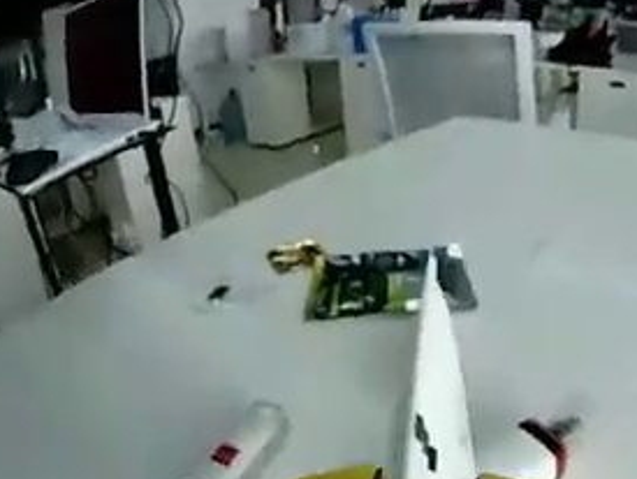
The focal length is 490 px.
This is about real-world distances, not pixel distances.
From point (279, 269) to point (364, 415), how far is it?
24.3cm

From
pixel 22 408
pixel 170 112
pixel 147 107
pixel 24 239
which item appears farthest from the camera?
pixel 170 112

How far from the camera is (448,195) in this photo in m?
0.668

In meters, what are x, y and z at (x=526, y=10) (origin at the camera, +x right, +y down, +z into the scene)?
(2.210, -2.610, 4.682)

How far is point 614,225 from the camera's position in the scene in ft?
1.699

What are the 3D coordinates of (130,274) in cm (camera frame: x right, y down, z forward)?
(-24.0, 4.2, 58.9)

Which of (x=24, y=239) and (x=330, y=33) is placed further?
(x=330, y=33)

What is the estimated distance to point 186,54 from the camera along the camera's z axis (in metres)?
4.364

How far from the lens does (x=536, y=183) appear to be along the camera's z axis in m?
0.676

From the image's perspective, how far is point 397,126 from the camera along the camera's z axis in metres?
1.347

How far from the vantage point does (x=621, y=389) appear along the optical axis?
291mm

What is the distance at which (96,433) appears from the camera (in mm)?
340

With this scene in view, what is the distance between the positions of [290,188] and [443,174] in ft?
0.798

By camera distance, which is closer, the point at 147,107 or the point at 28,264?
the point at 147,107

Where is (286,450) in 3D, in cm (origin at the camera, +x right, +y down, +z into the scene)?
(-2.6, 14.0, 30.8)

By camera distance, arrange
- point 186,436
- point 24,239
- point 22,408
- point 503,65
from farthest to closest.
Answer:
point 24,239 > point 503,65 > point 22,408 > point 186,436

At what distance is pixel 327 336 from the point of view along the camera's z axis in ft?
1.364

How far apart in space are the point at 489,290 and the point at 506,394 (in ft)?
0.461

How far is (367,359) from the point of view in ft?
1.248

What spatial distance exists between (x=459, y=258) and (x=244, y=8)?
4.792 m

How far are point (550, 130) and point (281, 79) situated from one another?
311.4 cm

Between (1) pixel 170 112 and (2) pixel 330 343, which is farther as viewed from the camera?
(1) pixel 170 112

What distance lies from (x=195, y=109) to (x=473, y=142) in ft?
13.558
